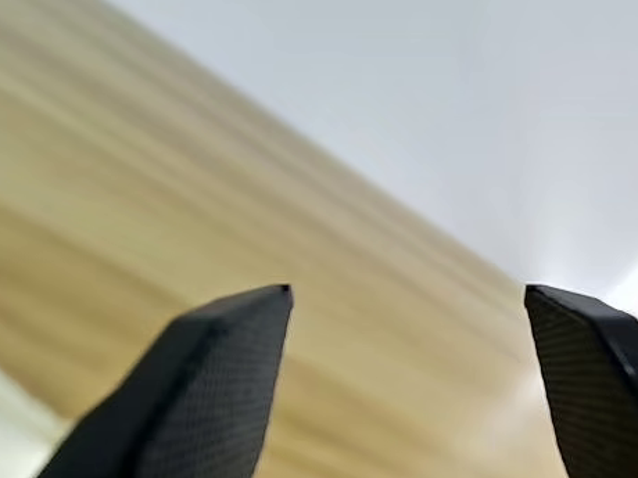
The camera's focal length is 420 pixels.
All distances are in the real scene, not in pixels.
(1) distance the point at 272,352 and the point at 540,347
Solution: about 2.3 in
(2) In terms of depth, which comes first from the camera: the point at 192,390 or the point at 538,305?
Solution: the point at 192,390
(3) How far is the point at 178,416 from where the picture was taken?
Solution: about 2.4 in
